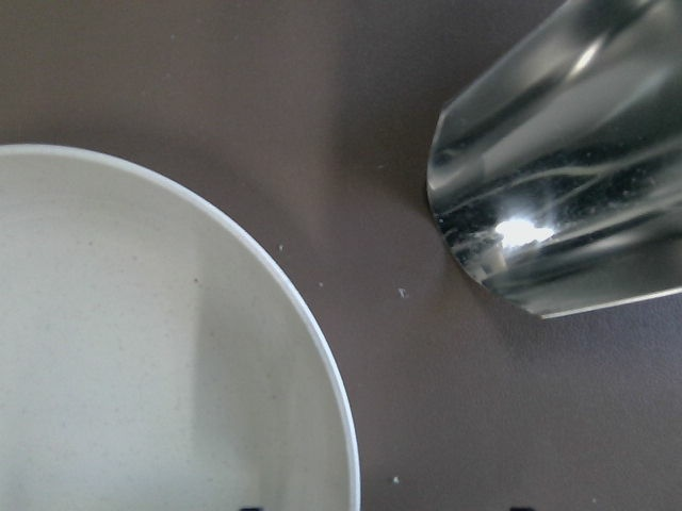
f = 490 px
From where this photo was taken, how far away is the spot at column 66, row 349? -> 173 millimeters
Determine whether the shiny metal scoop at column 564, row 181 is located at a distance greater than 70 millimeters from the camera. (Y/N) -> Y
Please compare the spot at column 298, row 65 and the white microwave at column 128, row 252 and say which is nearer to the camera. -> Not in frame
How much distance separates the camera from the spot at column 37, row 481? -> 172 millimeters
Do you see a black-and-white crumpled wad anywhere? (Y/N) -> N
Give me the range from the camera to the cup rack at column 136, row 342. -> Cup rack not found
